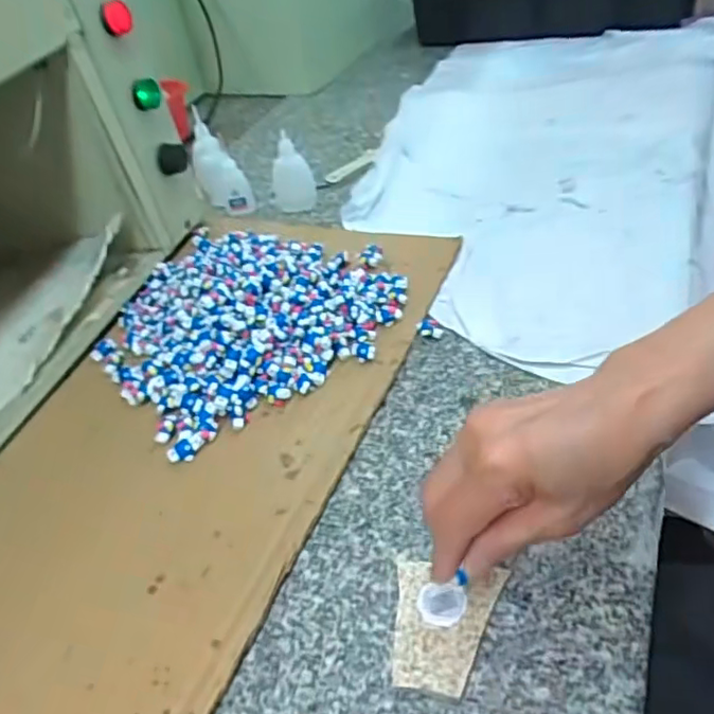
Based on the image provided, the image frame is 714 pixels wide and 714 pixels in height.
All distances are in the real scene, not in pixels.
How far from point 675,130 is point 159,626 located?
0.714 m

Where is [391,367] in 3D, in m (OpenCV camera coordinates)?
(0.027, 0.008, 0.506)

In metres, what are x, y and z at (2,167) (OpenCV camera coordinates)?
(-0.341, -0.182, 0.617)

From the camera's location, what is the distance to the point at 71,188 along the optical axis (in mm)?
641

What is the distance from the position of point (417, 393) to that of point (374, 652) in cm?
19.6

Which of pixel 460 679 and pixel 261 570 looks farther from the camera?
pixel 261 570

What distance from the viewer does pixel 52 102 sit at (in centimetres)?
58.4

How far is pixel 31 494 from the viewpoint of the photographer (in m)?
0.463

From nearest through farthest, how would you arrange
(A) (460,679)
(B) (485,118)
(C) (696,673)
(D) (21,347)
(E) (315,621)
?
1. (A) (460,679)
2. (E) (315,621)
3. (C) (696,673)
4. (D) (21,347)
5. (B) (485,118)

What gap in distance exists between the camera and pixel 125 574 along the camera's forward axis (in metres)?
0.399

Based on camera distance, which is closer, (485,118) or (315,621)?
(315,621)

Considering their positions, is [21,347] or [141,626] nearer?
[141,626]

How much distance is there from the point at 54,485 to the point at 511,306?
38.4 cm

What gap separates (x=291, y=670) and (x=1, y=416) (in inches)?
12.68

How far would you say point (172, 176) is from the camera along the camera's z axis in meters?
0.669

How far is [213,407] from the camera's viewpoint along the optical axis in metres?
0.479

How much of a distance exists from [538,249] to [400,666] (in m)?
0.406

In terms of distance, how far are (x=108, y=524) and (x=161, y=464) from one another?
5.5cm

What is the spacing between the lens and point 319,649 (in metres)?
0.352

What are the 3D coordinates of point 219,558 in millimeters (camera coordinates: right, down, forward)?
(-85, 125, 397)

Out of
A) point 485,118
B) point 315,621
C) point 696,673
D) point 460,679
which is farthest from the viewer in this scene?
point 485,118

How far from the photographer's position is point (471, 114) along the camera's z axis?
0.823 m

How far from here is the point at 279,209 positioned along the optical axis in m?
0.758
